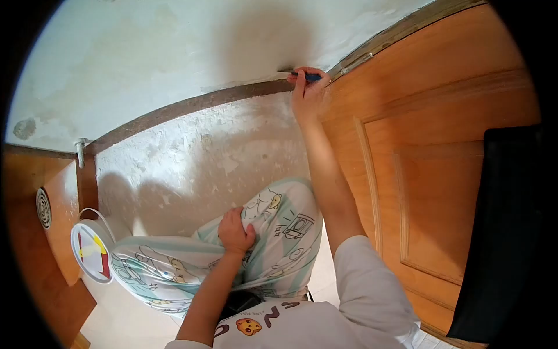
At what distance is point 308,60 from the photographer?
35.8 cm

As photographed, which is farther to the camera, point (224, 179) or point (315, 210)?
point (224, 179)

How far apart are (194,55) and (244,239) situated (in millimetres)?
387

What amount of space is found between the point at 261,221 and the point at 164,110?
37.2 centimetres

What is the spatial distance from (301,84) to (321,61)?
0.151m

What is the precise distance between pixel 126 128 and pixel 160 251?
0.336 meters

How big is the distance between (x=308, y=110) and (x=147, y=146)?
0.461 metres

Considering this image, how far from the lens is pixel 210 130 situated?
0.491 meters

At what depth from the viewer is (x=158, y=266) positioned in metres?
0.275

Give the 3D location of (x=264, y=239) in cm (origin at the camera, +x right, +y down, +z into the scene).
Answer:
(-2.5, 14.9, 38.5)

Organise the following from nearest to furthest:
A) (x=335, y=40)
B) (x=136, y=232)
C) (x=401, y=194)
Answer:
(x=335, y=40) → (x=401, y=194) → (x=136, y=232)

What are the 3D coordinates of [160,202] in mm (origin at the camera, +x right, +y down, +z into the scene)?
(-343, 84, 446)

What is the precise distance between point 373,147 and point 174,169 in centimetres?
55.0

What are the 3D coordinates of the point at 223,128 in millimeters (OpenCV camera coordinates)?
(-154, -135, 505)

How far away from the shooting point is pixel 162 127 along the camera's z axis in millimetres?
444

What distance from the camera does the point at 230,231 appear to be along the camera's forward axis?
389 mm

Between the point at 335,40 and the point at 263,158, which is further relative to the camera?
the point at 263,158

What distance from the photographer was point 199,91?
1.182ft

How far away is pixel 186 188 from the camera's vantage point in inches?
18.64

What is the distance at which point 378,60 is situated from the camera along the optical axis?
287mm

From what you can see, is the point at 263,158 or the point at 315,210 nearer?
the point at 315,210

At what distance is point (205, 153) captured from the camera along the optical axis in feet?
1.608

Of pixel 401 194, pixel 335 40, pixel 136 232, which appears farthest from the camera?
pixel 136 232
